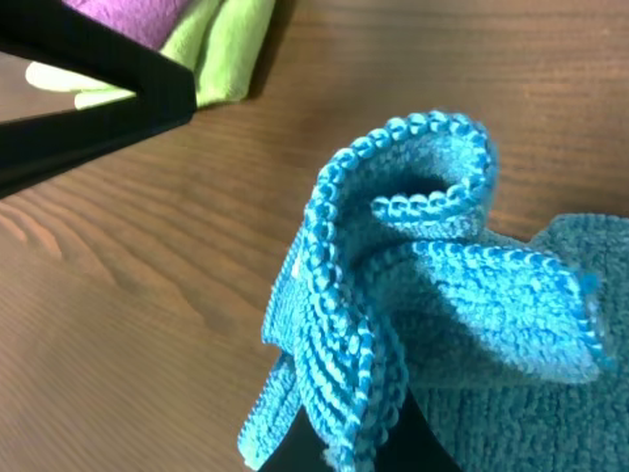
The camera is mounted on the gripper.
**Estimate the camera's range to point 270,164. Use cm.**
Roughly 25.3 centimetres

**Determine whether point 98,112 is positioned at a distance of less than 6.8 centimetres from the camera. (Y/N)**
N

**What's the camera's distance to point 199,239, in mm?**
Roughly 259 millimetres

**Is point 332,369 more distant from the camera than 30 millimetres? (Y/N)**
Y

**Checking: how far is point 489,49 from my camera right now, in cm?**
Roughly 20.7 centimetres

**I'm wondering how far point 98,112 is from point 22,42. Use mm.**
Roughly 27 millimetres

